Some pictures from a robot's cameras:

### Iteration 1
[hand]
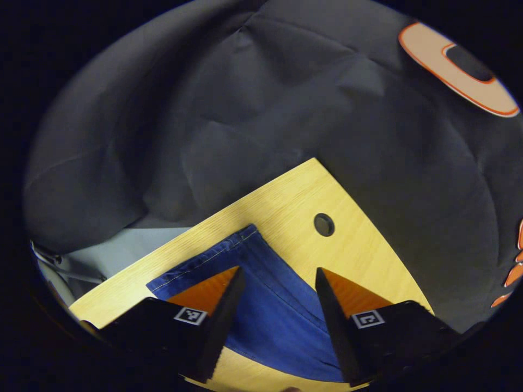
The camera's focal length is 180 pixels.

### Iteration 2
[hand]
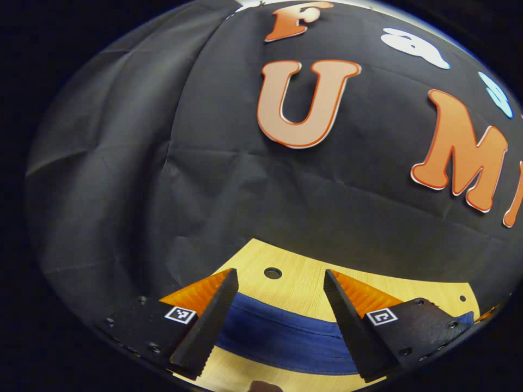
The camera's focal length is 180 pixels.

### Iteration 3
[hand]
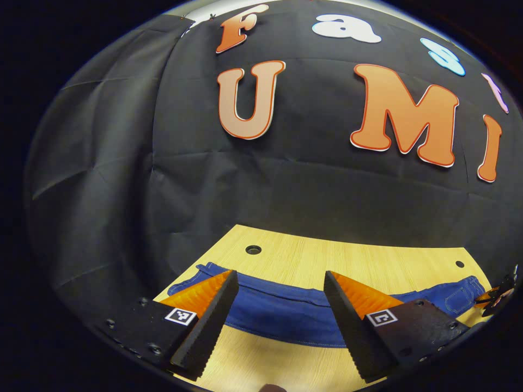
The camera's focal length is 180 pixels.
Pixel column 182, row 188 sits 26.2 in from the camera.
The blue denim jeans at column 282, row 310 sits 12.2 in from the camera.
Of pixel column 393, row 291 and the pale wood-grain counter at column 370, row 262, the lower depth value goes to pixel column 393, row 291.
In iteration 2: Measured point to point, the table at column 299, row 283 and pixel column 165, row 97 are 29.9 in apart.
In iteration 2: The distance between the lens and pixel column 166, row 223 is 23.2 in.
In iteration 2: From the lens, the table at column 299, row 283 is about 17.6 in away.
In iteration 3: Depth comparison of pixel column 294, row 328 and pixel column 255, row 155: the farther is pixel column 255, row 155.
